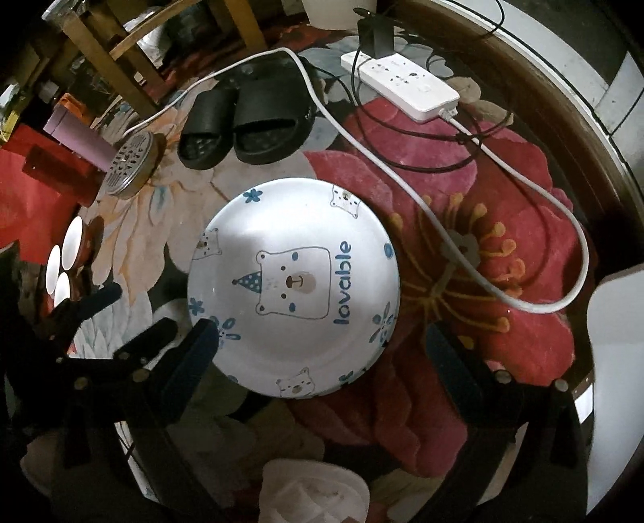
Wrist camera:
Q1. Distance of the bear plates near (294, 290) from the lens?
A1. Roughly 21.8cm.

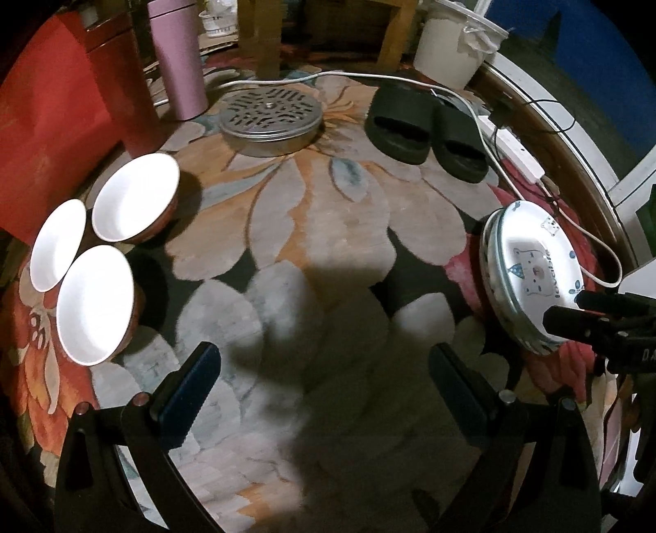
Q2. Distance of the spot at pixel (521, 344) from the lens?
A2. Roughly 20.2cm.

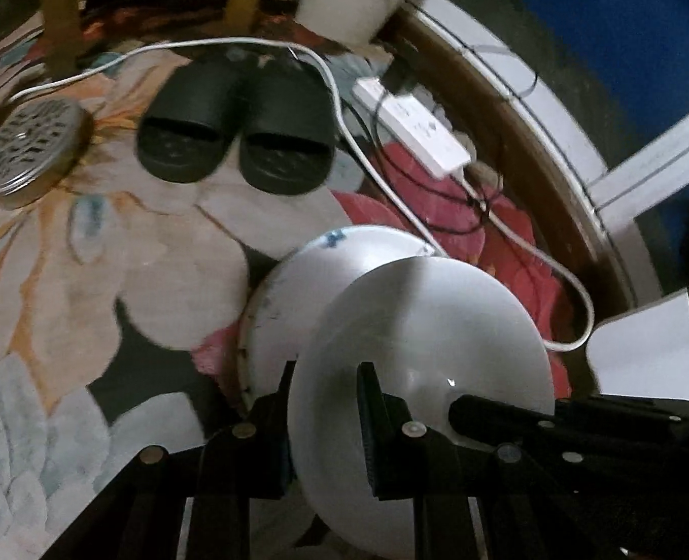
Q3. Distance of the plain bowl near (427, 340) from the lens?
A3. Roughly 13.4cm.

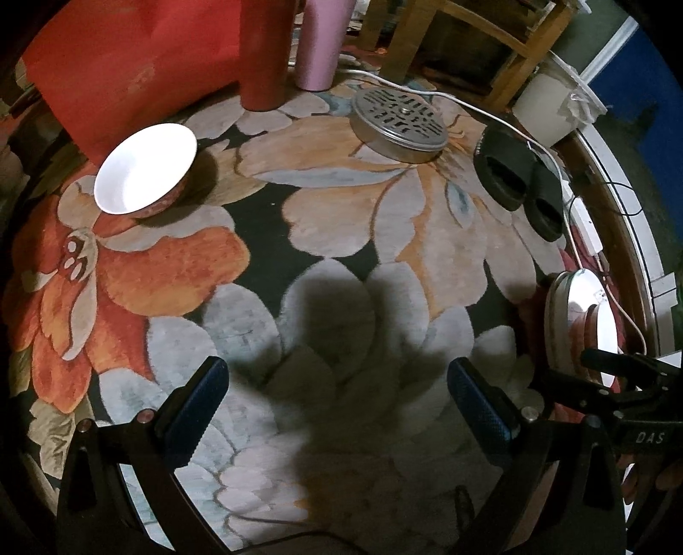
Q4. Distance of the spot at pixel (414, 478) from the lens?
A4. Roughly 19.0cm.

